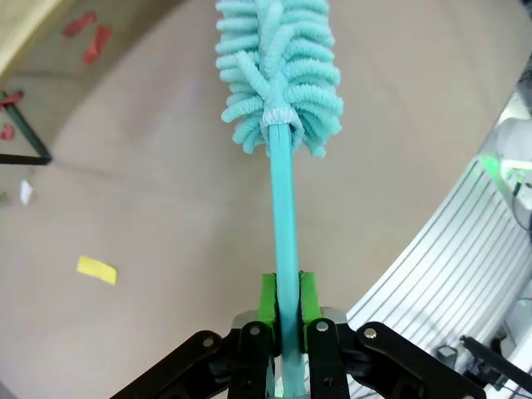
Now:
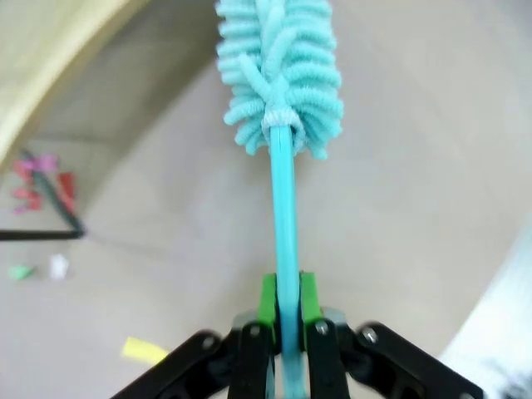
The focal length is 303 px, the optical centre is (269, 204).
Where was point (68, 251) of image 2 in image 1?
[34, 178]
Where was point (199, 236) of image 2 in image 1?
[149, 163]
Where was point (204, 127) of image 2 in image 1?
[162, 68]
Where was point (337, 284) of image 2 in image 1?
[267, 214]
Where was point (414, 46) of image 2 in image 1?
[368, 12]
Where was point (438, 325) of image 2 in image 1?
[362, 265]
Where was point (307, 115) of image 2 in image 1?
moved
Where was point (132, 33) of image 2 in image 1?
out of view
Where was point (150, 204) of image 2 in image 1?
[109, 134]
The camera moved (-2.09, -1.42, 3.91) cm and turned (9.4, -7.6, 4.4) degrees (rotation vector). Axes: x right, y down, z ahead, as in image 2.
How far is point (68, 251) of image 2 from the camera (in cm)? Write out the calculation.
Match in image 1: (34, 178)
Lens distortion: too large to triangulate
Depth ≈ 28.2 cm
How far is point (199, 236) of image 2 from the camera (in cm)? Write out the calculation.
Match in image 1: (149, 163)
Lens distortion: too large to triangulate
Depth ≈ 28.3 cm
